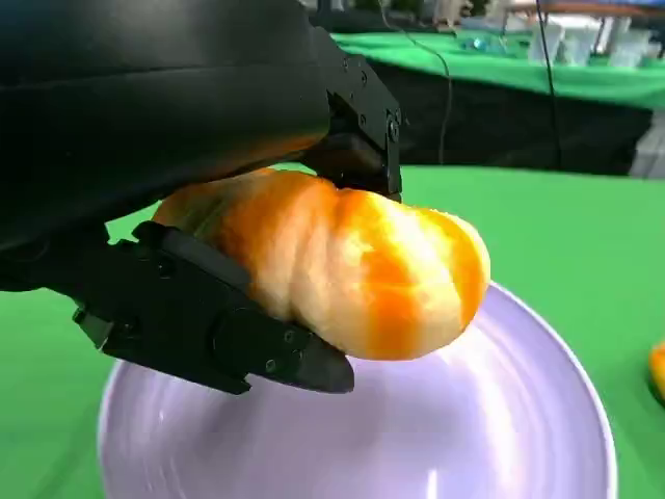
How far is the spot at (542, 98) from the plate near (510, 426)? Answer in centimeters.
68.3 cm
Looking at this photo, what's the depth of the spot at (620, 428)? Answer in centimeters.
17.4 cm
Let me know the depth of the plate near (510, 426). Answer in centimeters.
17.0 cm
Estimate how far from the lens the spot at (41, 300) is. Answer in centimeters.
23.6 cm
